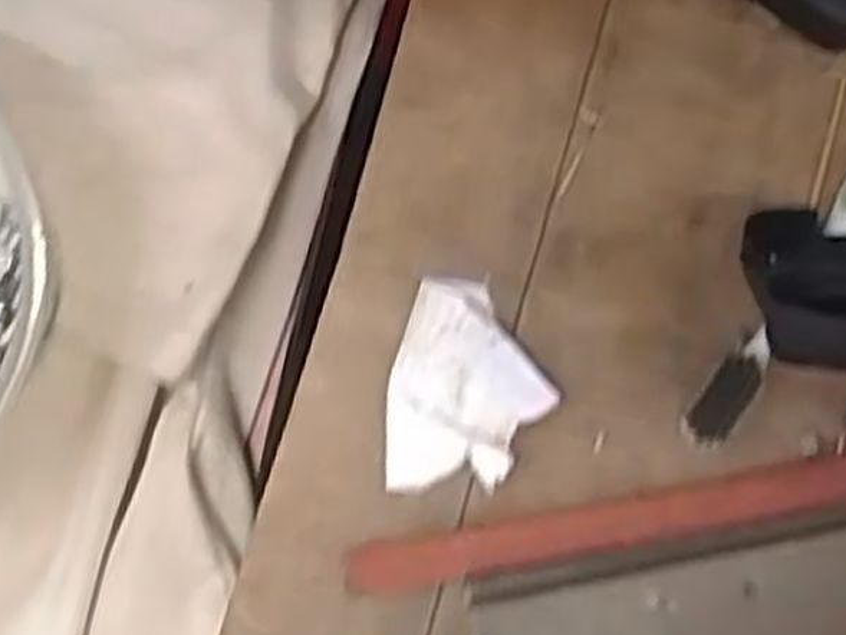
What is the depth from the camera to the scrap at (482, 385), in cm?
30.0
